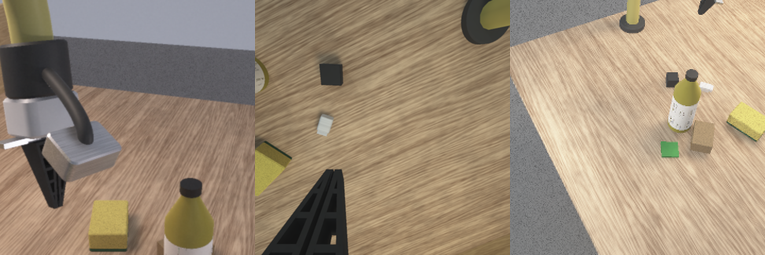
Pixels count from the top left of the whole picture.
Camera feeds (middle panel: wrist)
[request] How far into the scene is the cube seen at column 331, row 74, counting from the camera (cm)?
[reply] 27.6
[request] What is the depth value of the plug seen at column 325, row 125 (cm)?
[reply] 32.9
[request] Let me know the depth of the sponge seen at column 268, row 165. [cm]
[reply] 32.5
[request] Quick one: depth of the spot at pixel column 431, row 50 (cm)?
[reply] 31.2
[request] Is the spot at pixel column 331, row 83 more distant from the camera than 10cm? Yes or no?
[reply] yes
[request] Could you estimate how far the spot at pixel column 495, row 192 is from the camera (cm)?
[reply] 49.7
[request] Using depth, how far is the plug seen at column 325, row 125 from the cube seen at column 331, row 74 (cm)?
[reply] 10.5
